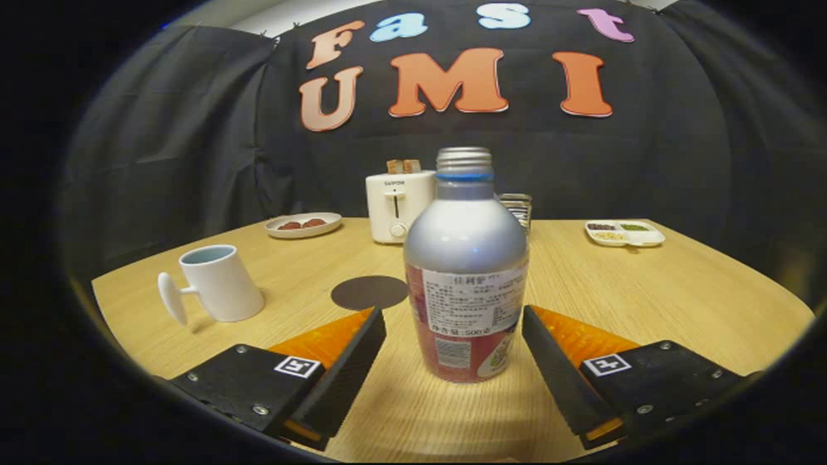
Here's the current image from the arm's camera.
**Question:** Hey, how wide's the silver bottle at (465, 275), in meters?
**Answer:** 0.07 meters

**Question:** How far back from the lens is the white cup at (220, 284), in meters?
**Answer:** 0.22 meters

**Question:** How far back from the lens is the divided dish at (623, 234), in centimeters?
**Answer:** 51 centimeters

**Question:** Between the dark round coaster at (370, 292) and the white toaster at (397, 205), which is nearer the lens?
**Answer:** the dark round coaster

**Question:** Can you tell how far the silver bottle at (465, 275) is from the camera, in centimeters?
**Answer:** 13 centimeters

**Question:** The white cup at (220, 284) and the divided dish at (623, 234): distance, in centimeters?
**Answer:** 71 centimeters

